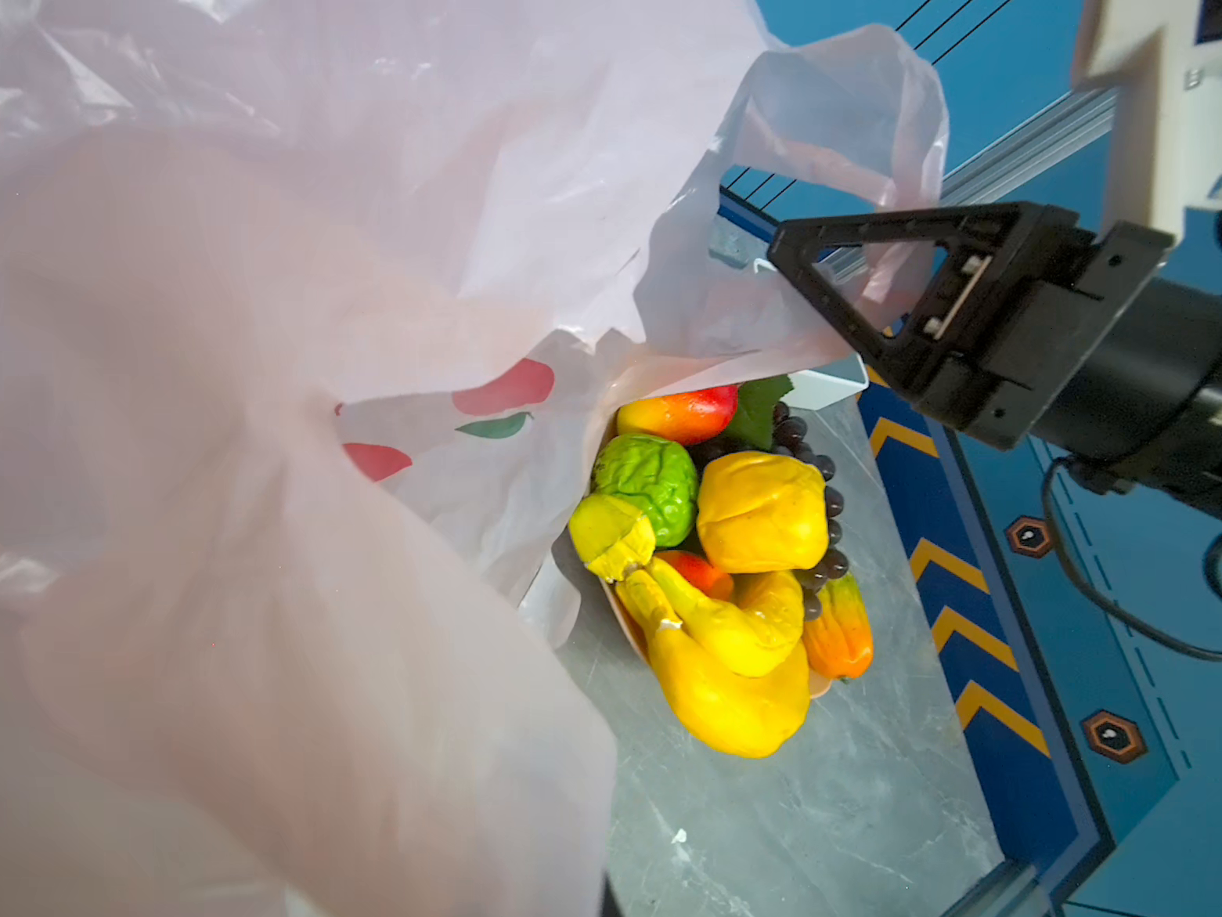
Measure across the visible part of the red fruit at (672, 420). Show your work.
Actual size ≈ 7.9 cm
Endpoints: (617, 430), (736, 410)
Size in pixels = √((736 − 617)² + (430 − 410)²) = 121 px
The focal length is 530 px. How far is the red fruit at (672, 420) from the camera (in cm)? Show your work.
Depth = focal length × actual size / size in pixels = 530 × 7.9 / 121 = 34.6 cm
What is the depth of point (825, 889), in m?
0.391
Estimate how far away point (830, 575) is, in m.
0.345
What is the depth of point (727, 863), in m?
0.349
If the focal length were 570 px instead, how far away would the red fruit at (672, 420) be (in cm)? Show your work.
Depth = focal length × actual size / size in pixels = 570 × 7.9 / 121 = 37.2 cm
